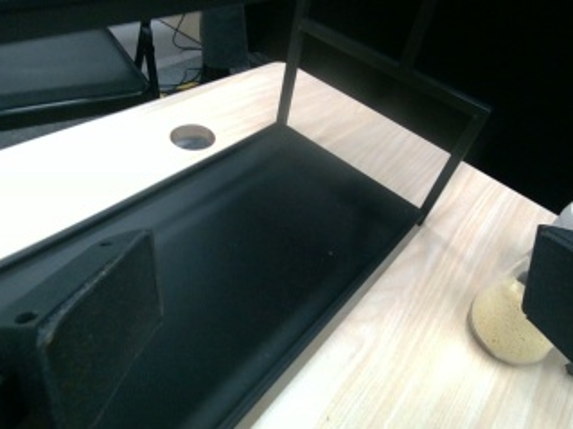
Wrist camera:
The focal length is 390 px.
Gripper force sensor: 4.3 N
Question: I need the depth offset of the spot at pixel (101, 101) relative to the spot at pixel (291, 79), please. Report lengths in centimeters.
Answer: by 46.0 centimeters

Question: Give me the range from the camera to the pale jar @ (505, 315). Report lengths in centimeters.
Answer: Approximately 25.5 centimeters.

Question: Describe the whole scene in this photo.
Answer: A black metal rack with a flat lower shelf stands on a light wood-grain table that has a round hole in it. A pale yellowish container is on the table at the right, partly hidden by one of the dark gripper fingers. Behind the table there is a dark chair, some cables on the floor and a very dark background.

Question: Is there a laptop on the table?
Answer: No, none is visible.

Question: I need the actual distance from the pale jar @ (505, 315) to the spot at pixel (101, 101), not the on-screen one. Report lengths in centimeters.
Answer: About 87.0 centimeters apart.

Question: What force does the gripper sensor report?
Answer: The gripper force sensor reads 4.3 N.

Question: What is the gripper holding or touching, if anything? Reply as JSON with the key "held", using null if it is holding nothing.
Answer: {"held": null}

